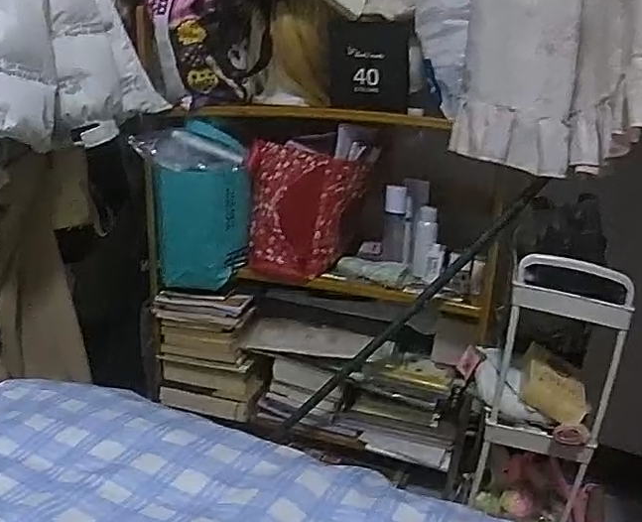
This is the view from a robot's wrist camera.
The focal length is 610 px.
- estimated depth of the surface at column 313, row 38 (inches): 44.0
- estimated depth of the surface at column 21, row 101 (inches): 34.6
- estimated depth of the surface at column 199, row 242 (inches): 45.7
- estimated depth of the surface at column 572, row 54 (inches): 35.3
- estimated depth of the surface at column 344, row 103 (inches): 43.7
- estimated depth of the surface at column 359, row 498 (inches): 21.0
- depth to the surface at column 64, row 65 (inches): 39.1
